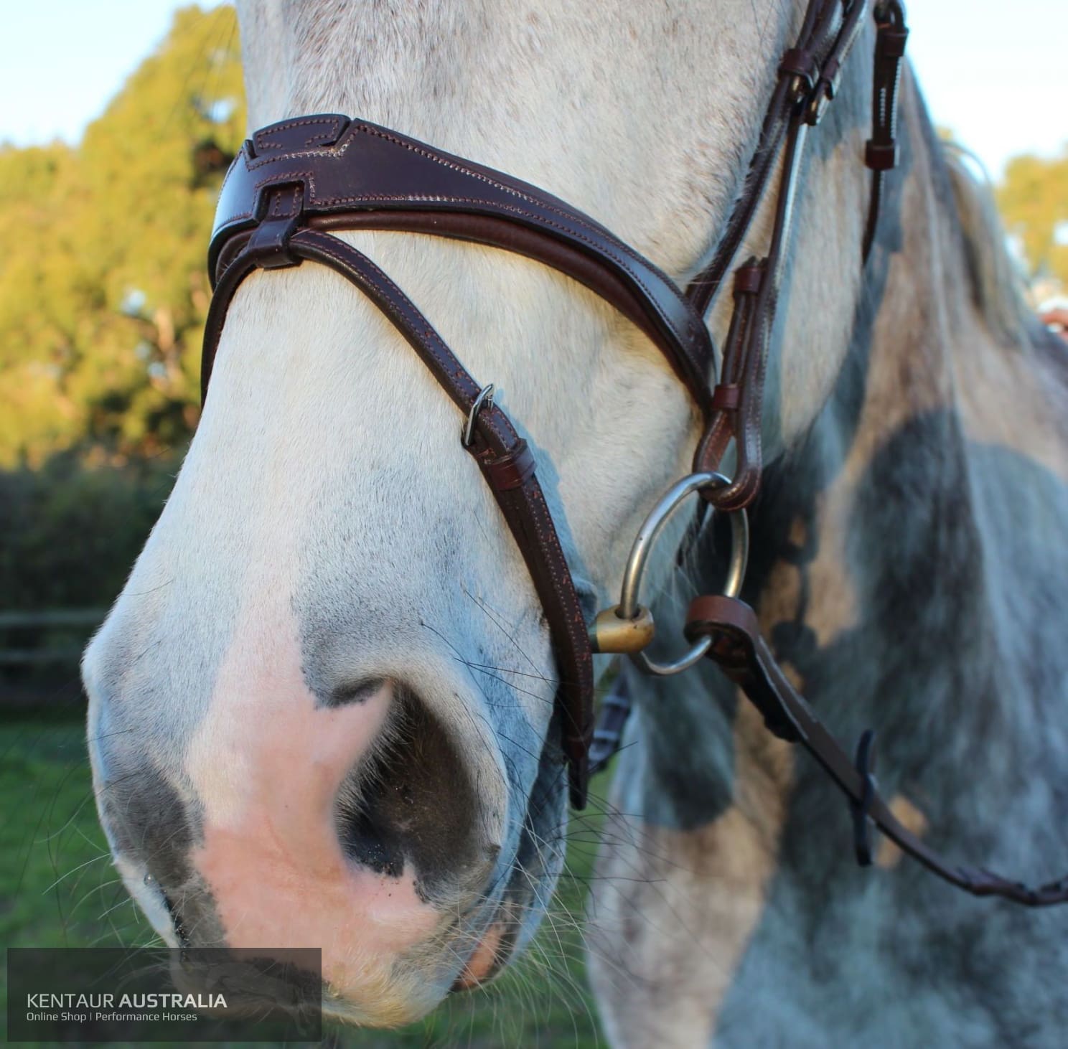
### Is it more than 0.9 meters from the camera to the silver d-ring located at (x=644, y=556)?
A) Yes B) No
B

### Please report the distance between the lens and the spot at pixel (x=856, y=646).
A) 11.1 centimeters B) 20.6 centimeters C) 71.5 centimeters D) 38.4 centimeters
C

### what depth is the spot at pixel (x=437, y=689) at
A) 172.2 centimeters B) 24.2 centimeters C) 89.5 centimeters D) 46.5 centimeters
D

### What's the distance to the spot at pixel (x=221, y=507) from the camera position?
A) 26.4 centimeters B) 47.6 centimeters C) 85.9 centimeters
B

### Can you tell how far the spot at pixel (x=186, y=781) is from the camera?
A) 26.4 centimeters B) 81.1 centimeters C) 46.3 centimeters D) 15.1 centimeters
C

